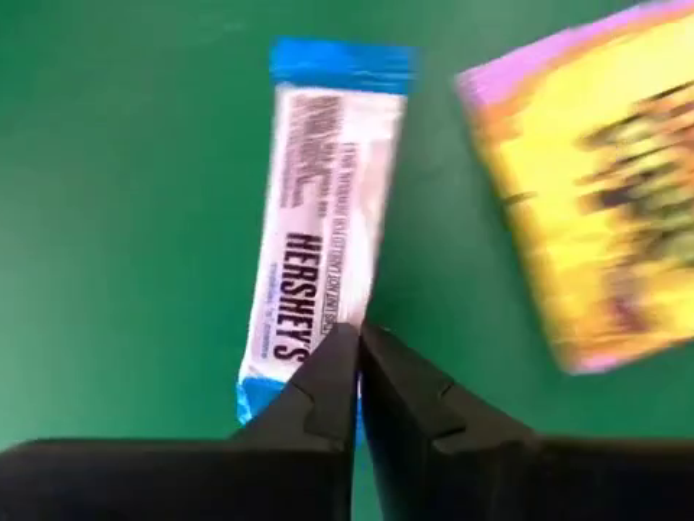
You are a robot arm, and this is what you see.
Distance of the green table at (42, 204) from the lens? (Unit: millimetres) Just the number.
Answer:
127
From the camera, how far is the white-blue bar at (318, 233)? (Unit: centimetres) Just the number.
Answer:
10.8
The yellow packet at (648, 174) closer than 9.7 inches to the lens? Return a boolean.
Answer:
True
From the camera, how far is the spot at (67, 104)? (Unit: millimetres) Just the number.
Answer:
127
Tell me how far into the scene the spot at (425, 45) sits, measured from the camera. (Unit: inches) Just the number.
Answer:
4.7
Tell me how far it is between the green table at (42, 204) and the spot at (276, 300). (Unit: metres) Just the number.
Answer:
0.077
